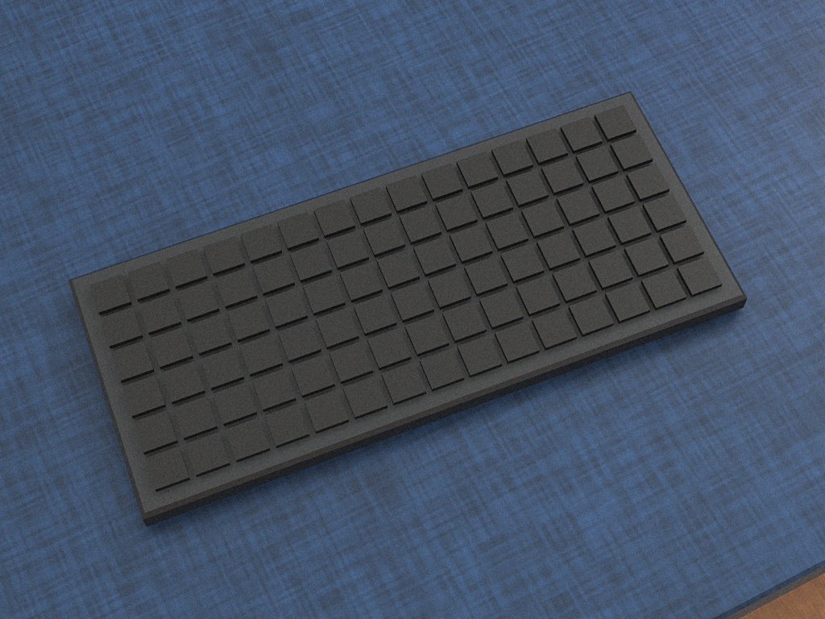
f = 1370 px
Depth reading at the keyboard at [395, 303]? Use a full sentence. The depth of the keyboard at [395, 303] is 65.1 cm.
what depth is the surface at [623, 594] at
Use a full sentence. The surface at [623, 594] has a depth from the camera of 60.4 cm.
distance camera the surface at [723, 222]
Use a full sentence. The surface at [723, 222] has a depth from the camera of 68.8 cm.
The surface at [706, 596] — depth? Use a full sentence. Seen from the camera, the surface at [706, 596] lies at a depth of 60.3 cm.
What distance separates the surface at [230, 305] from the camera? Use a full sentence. The depth of the surface at [230, 305] is 65.3 cm.
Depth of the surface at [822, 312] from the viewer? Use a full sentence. From where the picture was taken, the surface at [822, 312] is about 66.5 cm away.
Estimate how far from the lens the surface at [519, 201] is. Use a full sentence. From where the picture was taken, the surface at [519, 201] is about 67.6 cm away.
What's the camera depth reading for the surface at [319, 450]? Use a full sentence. Judging by eye, the surface at [319, 450] is 62.2 cm from the camera.
